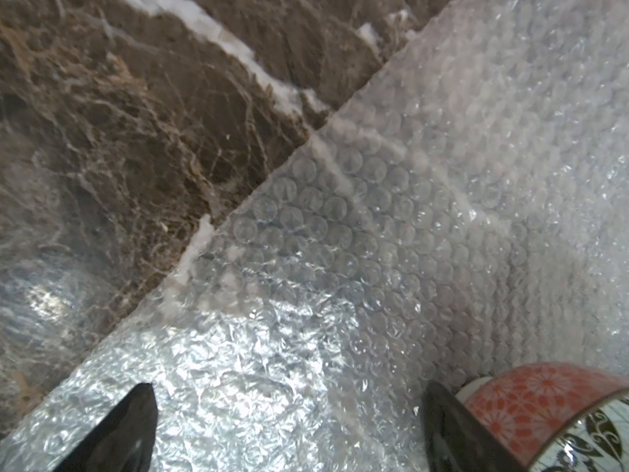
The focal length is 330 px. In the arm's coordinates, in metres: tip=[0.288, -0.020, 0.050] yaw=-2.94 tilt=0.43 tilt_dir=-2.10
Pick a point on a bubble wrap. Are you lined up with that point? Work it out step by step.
Bubble wrap: pixel (485, 226)
Going straight down, the gripper lands at: (257, 333)
Error right in the image ≈ 0.113 m
Error up in the image ≈ 0.035 m
Image right, in the arm's axes = (cos(yaw), sin(yaw)) = (cos(-2.94), sin(-2.94)) = (-0.980, -0.200)
Image up, in the arm's axes = (-sin(yaw), cos(yaw)) = (0.200, -0.980)
Move = error right × image right + error up × image up = 0.113 × (-0.980, -0.200) + 0.035 × (0.200, -0.980) = (-0.104, -0.057) m
New position = tip + move = (0.288, -0.020) + (-0.104, -0.057) = (0.184, -0.077) m
Distance to move = √((-0.104)² + (-0.057)²) = 0.119 m
Lined up (within 0.02 m)? 0.119 ≥ 0.02, so no
